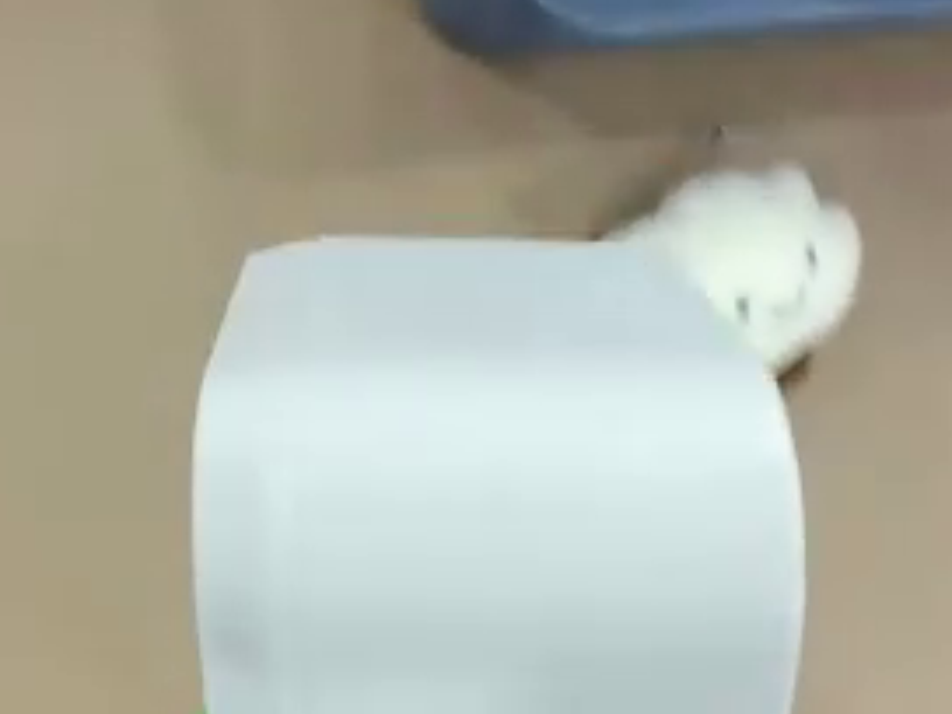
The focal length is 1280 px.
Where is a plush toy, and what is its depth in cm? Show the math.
Location: (754, 250)
Endpoints: (683, 183), (841, 316)
Apparent span = sqrt((841 - 683)^2 + (316 - 183)^2) = 207 px
Real span ≈ 6.8 cm
Depth = focal length * real span / apparent span = 1280 * 6.8 / 207 = 42.0 cm
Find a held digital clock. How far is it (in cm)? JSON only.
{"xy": [502, 603], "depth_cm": 9.2}
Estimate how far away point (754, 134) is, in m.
0.434
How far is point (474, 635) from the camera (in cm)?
9.2
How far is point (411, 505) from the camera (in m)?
0.090
